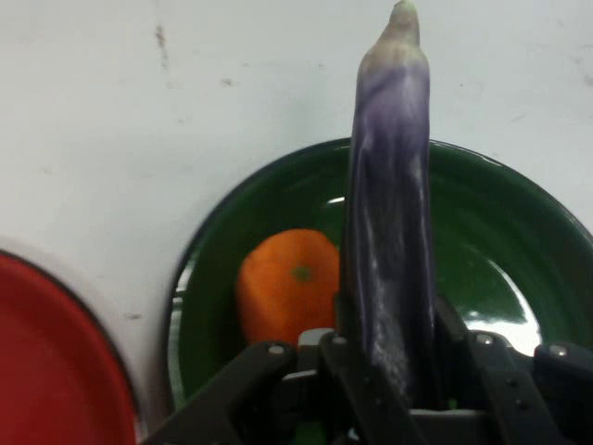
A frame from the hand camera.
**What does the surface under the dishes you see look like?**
a white, slightly marked surface

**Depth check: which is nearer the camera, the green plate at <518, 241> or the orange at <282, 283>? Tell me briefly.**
The orange.

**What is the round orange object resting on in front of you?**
the green plate

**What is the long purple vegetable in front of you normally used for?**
It is normally cooked and eaten as food.

